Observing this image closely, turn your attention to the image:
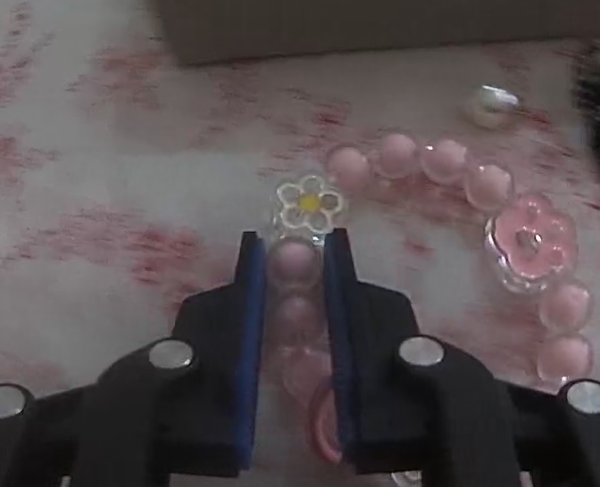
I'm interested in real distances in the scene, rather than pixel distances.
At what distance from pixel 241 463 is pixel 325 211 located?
73 millimetres

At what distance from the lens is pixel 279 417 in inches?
4.63

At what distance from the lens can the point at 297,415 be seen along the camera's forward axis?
0.118m

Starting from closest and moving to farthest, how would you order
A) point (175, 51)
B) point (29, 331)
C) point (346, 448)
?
point (346, 448), point (29, 331), point (175, 51)

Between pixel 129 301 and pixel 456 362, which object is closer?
pixel 456 362

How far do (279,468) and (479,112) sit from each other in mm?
107

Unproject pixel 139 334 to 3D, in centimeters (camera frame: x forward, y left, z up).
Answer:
(12.6, 3.7, -2.3)

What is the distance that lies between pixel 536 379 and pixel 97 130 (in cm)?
13.6

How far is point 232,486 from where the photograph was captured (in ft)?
0.365

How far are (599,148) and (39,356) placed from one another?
162 mm

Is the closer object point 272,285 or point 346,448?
point 346,448

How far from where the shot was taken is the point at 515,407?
7.6 cm

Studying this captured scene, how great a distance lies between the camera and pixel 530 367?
0.120 m

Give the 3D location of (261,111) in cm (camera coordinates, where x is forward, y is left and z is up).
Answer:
(15.3, 1.1, 3.7)

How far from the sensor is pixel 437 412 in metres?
0.073

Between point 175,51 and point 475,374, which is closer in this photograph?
point 475,374

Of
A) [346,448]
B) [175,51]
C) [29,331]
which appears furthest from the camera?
[175,51]

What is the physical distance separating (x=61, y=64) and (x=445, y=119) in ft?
0.410

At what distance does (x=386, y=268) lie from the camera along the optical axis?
0.132 meters

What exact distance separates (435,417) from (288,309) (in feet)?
0.185

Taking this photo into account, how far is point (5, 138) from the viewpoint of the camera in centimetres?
15.2

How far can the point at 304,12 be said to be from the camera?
0.142m

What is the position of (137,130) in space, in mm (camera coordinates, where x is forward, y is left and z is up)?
(152, 47, 31)
